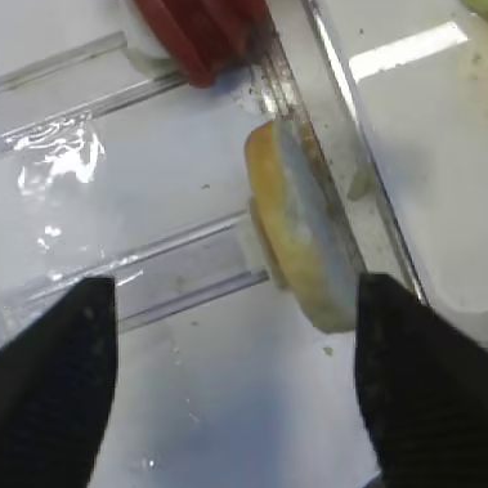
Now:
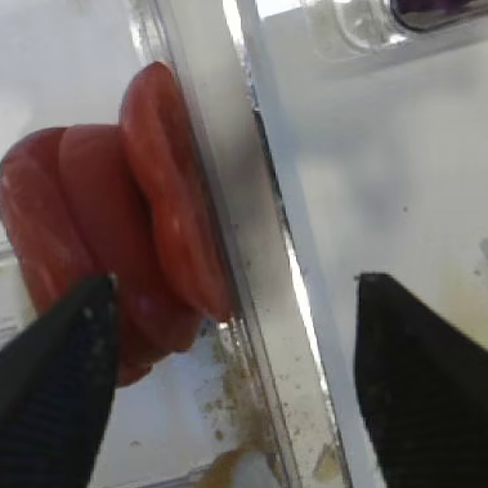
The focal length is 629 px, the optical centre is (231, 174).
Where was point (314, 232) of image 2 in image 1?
[327, 0]
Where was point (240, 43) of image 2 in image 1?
out of view
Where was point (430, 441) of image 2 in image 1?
on the gripper
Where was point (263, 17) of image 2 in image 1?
out of view
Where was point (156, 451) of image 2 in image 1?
[223, 186]
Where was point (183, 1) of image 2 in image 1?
out of view
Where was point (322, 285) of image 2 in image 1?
[338, 39]
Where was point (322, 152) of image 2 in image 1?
out of view
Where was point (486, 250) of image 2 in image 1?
out of view
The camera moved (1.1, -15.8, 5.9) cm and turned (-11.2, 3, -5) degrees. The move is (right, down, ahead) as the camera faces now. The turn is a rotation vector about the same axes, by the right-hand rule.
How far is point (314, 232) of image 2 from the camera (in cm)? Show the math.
In image 1: (327, 0)
Lens distortion: small
With the camera's turn undone = (327, 0) rotated by (11.2, -3, 5) degrees = (321, -131)
Shift in y = -131 - 232 = -363 px
Pixels from centre = -131 - 174 = -305 px
Depth = (focal length * move down - pixels from centre * move ahead) / shift = (629 * (-15.8) - (-305) * 5.9) / (-363) = (-9938.2 - (-1799.5)) / (-363) = -8138.7 / (-363) = 22.4 cm
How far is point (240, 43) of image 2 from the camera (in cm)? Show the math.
In image 1: out of view, so can't triangulate
Estimated depth ~ 21.8 cm
